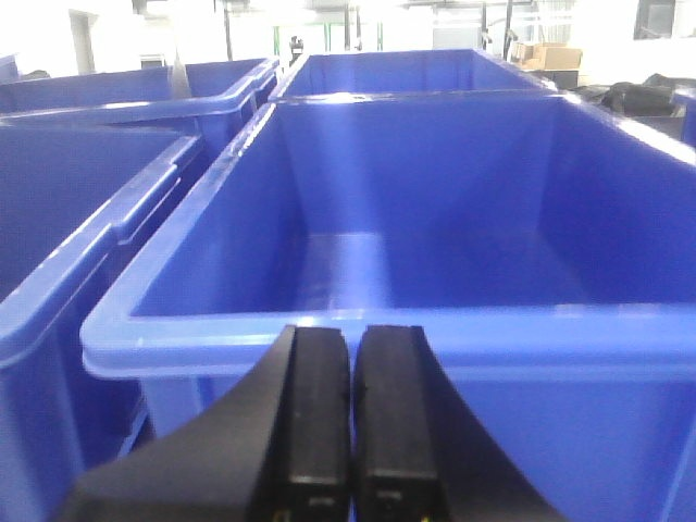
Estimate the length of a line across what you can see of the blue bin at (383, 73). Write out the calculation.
Actual size ~ 34.2 cm
Endpoints: (284, 78), (518, 68)
Size in pixels = sqrt((518 - 284)**2 + (78 - 68)**2) = 234 px
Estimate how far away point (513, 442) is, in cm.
23.0
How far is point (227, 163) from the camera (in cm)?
41.1
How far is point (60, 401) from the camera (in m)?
0.262
